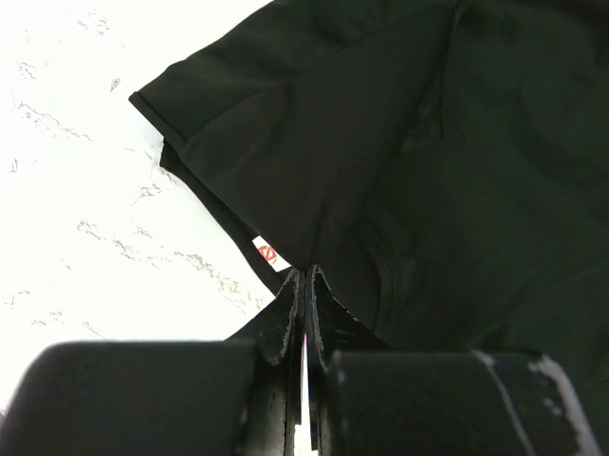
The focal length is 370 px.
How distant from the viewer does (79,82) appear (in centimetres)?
27.4

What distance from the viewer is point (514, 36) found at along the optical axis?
0.224m

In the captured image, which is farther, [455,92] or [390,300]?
[390,300]

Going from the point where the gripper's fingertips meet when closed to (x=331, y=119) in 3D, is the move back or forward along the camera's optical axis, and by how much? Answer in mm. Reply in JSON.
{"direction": "forward", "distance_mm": 78}

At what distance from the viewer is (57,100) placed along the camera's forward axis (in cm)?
27.9

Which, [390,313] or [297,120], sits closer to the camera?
[297,120]

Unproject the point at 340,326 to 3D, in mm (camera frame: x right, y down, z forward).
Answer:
(7, 23, 90)

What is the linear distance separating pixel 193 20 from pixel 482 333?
29.5 cm

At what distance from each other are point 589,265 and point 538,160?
7.8 cm

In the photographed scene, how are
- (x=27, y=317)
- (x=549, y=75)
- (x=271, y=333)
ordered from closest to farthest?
1. (x=271, y=333)
2. (x=549, y=75)
3. (x=27, y=317)

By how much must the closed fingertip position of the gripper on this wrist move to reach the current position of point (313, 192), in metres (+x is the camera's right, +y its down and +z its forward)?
(0.004, -0.041, 0.075)

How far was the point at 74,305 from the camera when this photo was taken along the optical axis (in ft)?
1.012

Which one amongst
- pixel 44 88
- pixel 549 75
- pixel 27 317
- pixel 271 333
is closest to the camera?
pixel 271 333

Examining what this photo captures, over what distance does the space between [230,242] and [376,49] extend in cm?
16.4

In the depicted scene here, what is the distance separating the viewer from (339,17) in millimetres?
237

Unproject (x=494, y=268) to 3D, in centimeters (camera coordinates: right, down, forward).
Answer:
(12.4, 2.6, 25.0)

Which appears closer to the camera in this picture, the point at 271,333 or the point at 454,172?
the point at 271,333

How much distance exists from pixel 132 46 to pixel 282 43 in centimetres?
11.1

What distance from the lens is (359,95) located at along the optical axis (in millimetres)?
227

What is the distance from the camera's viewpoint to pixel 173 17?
25.5cm

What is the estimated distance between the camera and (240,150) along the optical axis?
0.230 metres

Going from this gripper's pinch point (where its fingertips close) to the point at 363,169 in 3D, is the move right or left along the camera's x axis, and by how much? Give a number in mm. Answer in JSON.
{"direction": "right", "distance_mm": 34}

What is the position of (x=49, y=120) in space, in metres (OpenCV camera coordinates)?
(-0.199, -0.084, 0.282)

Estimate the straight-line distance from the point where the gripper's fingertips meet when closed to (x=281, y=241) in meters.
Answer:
0.075

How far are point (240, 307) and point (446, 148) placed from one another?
0.187m

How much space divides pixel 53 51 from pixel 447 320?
34.6 cm

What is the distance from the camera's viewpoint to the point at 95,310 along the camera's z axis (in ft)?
1.005
